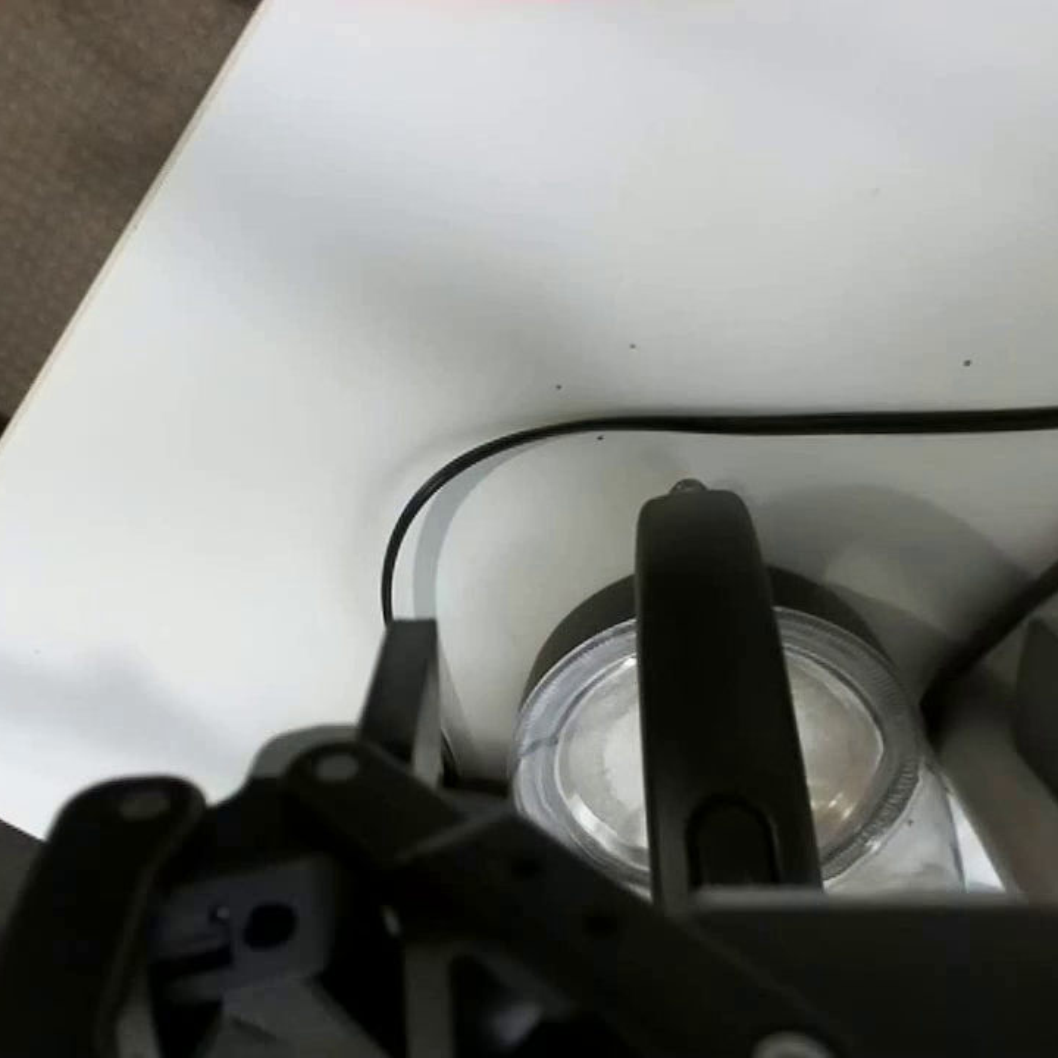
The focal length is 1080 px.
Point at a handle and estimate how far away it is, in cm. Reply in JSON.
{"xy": [711, 689], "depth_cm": 25.3}
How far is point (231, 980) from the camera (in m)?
0.113
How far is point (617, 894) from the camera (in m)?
0.089
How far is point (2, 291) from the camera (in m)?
1.230
